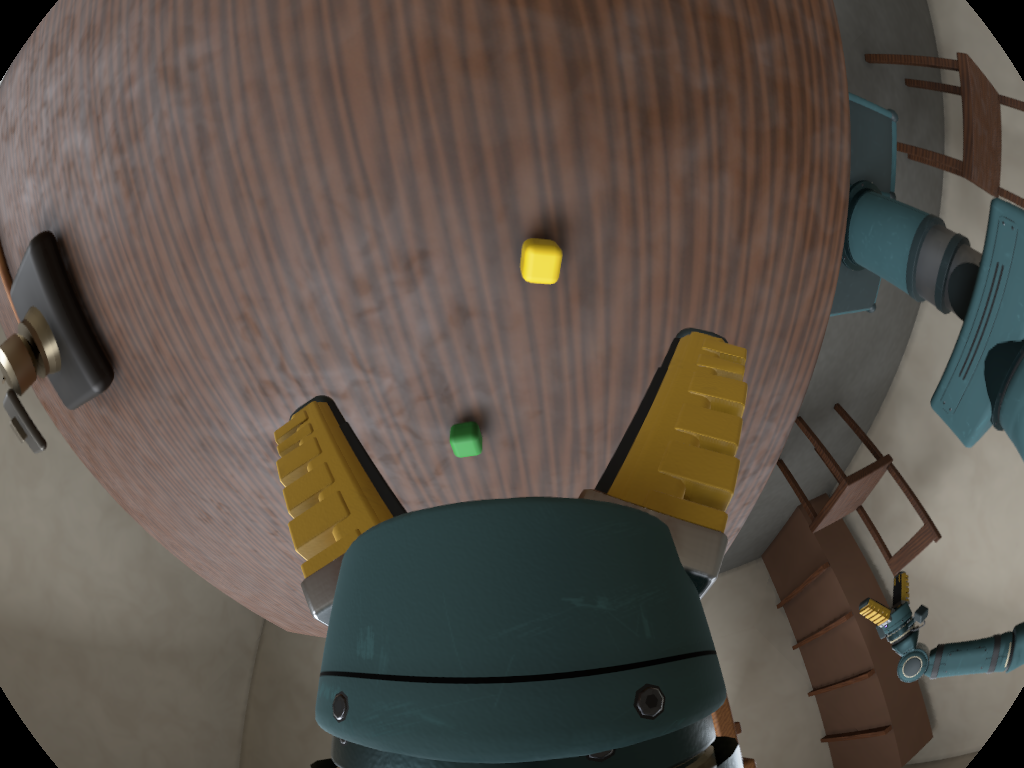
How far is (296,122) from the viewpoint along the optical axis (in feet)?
0.522

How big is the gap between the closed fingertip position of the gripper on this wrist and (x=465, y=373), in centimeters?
17.0

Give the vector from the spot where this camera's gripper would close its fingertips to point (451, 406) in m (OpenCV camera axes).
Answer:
(-0.049, 0.014, 0.185)

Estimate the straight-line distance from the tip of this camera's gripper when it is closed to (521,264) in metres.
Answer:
0.132

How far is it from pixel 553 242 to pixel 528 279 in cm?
3.0

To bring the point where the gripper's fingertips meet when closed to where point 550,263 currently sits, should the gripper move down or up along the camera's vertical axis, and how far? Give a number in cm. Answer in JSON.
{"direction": "up", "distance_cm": 7.8}

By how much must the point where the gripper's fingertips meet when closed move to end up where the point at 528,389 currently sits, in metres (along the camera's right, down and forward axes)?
(0.016, 0.000, 0.179)

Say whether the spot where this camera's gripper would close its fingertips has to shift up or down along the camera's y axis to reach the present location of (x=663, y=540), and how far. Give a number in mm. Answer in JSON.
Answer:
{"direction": "down", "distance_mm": 19}

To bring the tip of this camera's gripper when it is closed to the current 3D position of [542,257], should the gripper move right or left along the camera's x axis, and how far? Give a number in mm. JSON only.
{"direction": "right", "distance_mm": 21}

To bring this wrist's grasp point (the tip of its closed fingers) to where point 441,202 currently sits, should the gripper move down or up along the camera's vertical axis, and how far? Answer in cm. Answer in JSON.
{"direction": "up", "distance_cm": 12.1}

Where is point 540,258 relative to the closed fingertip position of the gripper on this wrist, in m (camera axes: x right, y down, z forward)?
(0.020, -0.081, 0.089)

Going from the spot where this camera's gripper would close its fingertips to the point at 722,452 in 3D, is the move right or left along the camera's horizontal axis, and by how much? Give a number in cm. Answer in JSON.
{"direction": "right", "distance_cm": 4.8}

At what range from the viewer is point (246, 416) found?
0.297 meters

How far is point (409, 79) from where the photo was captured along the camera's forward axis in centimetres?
15.5

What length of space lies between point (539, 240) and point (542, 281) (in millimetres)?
27

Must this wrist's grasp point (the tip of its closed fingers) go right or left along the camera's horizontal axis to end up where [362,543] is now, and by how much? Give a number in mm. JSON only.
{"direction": "left", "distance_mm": 20}

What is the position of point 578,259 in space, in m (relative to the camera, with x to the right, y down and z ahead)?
(0.046, -0.086, 0.234)

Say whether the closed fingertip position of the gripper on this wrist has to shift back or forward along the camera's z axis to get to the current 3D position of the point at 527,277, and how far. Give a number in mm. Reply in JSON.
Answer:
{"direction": "forward", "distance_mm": 97}

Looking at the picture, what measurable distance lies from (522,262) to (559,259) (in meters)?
0.024

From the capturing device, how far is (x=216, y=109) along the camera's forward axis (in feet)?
0.448
